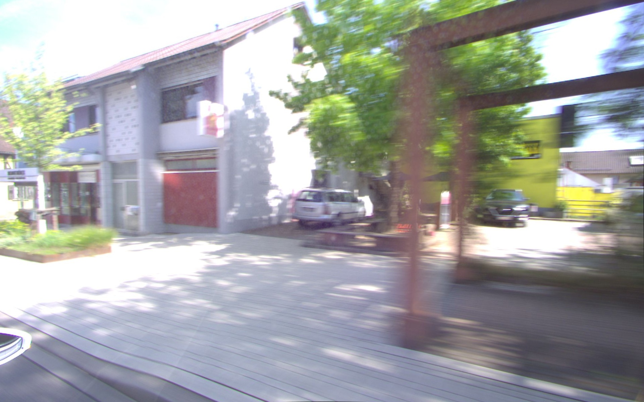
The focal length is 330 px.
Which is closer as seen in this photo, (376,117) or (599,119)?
(376,117)

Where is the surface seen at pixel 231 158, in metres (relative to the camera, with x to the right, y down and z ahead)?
(-3.28, -1.68, 11.91)

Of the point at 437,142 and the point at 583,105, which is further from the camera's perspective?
the point at 437,142

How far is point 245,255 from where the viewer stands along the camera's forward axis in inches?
315

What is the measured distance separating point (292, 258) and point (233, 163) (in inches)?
231

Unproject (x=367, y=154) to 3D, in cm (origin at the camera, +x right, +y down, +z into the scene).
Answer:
(44, -50, 324)

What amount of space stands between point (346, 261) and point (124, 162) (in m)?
11.2

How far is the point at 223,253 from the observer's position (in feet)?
27.4

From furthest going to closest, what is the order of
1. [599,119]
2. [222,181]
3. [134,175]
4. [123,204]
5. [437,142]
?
[123,204], [134,175], [222,181], [437,142], [599,119]

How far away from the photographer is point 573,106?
4.76 meters

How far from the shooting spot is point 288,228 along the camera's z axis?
487 inches

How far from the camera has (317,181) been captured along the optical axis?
17.3 meters

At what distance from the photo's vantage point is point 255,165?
12979 millimetres

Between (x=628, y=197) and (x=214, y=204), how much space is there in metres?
10.4

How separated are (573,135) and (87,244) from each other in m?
11.2

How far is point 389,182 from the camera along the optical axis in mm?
19544

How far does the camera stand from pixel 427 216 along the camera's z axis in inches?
214

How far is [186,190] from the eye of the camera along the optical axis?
12362 mm

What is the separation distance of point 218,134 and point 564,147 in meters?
9.66

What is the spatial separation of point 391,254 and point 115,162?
40.2 feet

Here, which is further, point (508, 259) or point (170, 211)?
point (170, 211)

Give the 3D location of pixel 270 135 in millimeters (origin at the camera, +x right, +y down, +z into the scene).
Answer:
(-2166, -2875, 13692)

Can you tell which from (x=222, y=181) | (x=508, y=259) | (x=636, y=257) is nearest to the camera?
(x=636, y=257)
